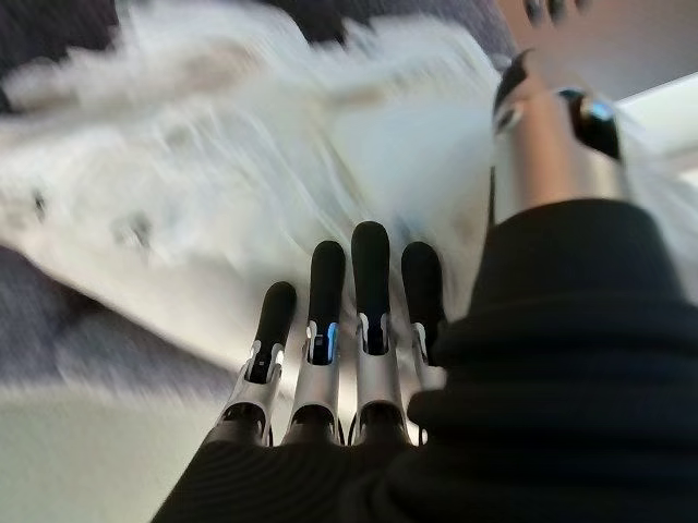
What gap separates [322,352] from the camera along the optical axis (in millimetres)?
118

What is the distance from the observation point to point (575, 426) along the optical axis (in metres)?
0.040

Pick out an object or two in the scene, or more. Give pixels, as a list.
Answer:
- cushion (240, 184)
